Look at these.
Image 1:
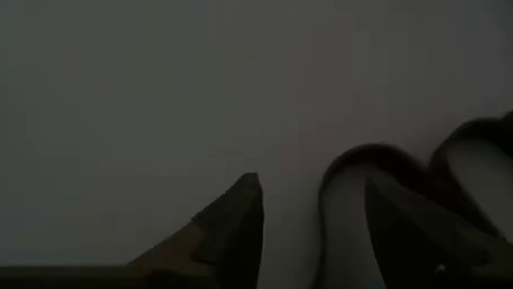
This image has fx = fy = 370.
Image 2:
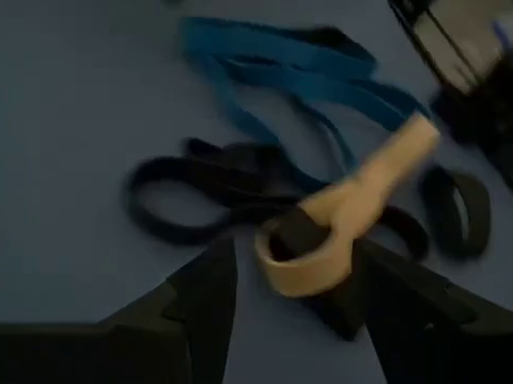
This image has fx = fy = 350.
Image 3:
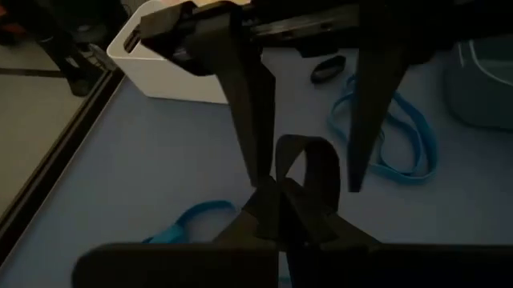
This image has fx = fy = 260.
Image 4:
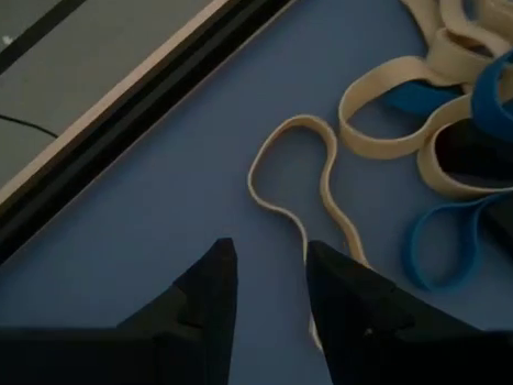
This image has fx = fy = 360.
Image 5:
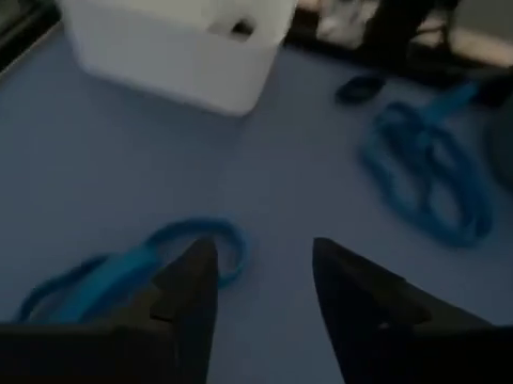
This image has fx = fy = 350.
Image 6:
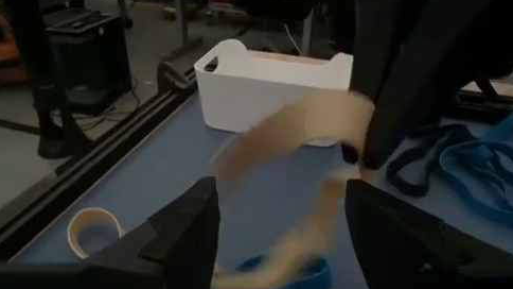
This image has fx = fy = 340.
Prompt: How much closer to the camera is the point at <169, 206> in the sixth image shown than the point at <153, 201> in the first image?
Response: 5.5 centimeters

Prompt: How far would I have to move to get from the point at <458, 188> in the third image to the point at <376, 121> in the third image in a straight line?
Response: approximately 23.8 centimeters

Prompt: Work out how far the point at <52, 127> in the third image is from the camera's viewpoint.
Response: approximately 158.1 centimeters

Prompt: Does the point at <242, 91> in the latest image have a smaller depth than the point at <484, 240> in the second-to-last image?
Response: no

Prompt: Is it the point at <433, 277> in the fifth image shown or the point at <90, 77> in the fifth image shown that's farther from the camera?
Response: the point at <90, 77> in the fifth image shown

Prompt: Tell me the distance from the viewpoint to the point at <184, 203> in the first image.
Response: approximately 13.7 centimeters

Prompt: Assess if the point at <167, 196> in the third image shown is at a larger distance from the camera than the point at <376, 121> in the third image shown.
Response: yes

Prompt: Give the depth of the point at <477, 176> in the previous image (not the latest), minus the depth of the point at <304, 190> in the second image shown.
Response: 14.5 centimeters

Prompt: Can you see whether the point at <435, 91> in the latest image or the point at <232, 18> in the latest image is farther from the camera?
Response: the point at <232, 18> in the latest image

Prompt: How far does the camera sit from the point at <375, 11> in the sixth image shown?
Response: approximately 11.0 centimeters

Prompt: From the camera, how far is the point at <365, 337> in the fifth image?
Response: approximately 7.4 centimeters

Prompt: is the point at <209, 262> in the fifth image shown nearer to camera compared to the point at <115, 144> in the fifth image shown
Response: yes

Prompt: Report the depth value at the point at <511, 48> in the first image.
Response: approximately 15.0 centimeters

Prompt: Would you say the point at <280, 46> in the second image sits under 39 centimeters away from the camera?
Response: yes

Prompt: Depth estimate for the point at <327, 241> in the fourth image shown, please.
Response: approximately 21.5 centimeters

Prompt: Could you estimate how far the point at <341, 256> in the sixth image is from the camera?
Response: approximately 28.7 centimeters

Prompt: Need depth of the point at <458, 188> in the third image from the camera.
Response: approximately 26.8 centimeters

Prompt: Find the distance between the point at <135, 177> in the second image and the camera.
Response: approximately 15.5 centimeters

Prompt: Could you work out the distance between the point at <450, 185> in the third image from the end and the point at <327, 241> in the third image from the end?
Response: approximately 7.5 centimeters

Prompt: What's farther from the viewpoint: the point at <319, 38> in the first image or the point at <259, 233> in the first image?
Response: the point at <319, 38> in the first image

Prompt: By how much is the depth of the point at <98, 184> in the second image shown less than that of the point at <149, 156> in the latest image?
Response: 23.7 centimeters

